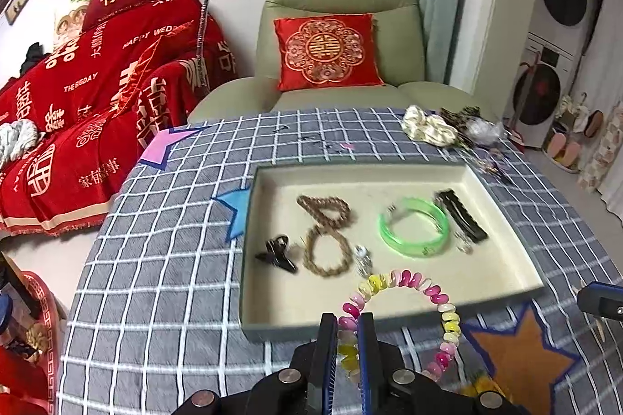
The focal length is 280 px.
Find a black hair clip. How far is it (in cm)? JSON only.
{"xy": [275, 255], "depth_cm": 25.6}
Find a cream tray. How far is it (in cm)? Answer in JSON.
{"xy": [282, 307], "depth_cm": 23.9}
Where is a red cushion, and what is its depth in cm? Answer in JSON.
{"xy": [326, 51], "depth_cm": 88.4}
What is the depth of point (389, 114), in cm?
53.5
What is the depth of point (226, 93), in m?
0.725
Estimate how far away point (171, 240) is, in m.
0.279
